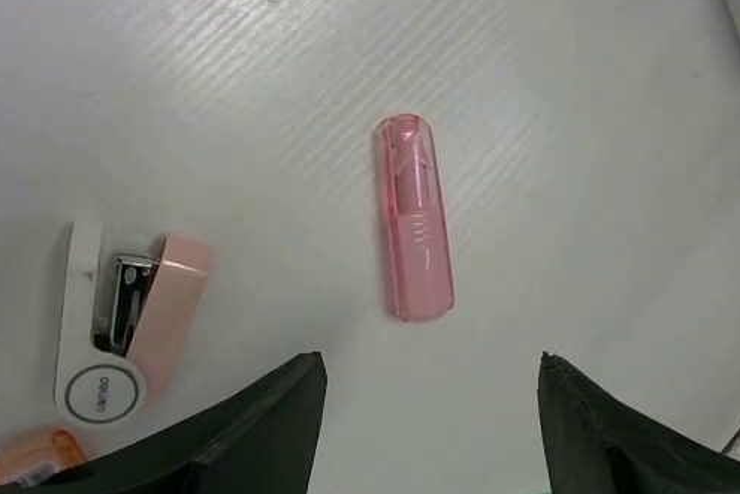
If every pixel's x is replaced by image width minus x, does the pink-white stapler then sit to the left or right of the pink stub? right
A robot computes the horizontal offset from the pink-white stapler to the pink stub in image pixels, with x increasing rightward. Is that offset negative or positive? positive
